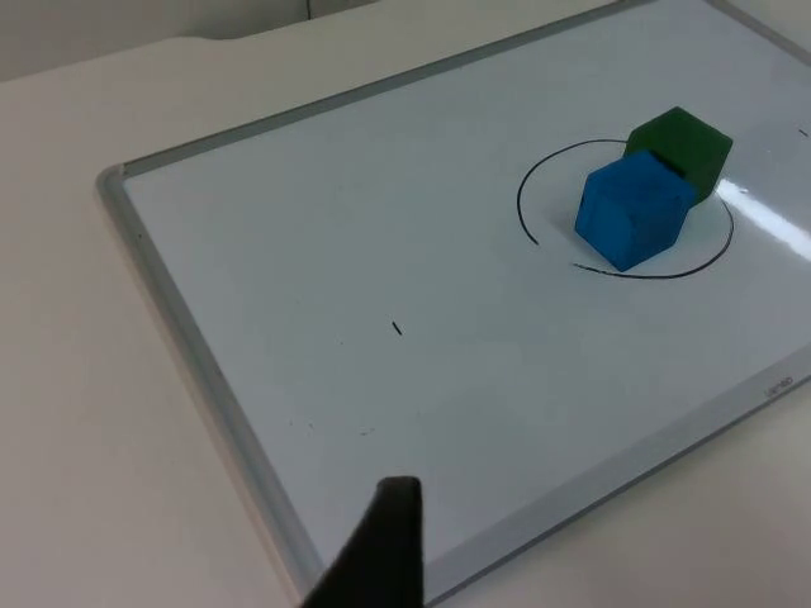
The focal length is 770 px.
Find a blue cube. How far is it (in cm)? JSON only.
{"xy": [635, 209], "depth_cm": 47.8}
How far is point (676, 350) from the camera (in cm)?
47.3
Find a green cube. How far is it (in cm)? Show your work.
Location: (683, 139)
Edges: (646, 122), (718, 177)
Span in the image = sqrt((718 - 646)^2 + (177 - 122)^2) = 91 px
True span ≈ 6.1 cm
Distance = focal length * true span / span in the image = 770 * 6.1 / 91 = 51.6 cm
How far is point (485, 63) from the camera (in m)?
0.673
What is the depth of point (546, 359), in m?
0.467
